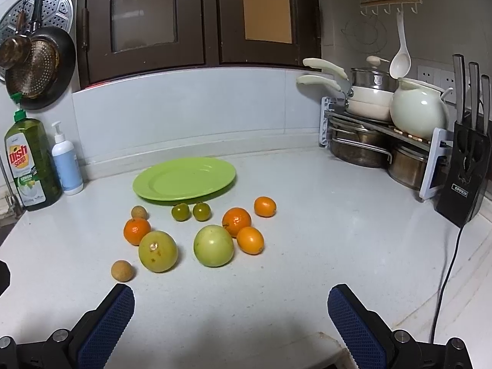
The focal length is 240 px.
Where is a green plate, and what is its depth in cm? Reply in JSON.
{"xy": [181, 179], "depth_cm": 50.9}
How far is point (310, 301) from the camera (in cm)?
23.4
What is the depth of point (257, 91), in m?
0.59
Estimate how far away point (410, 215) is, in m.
0.36
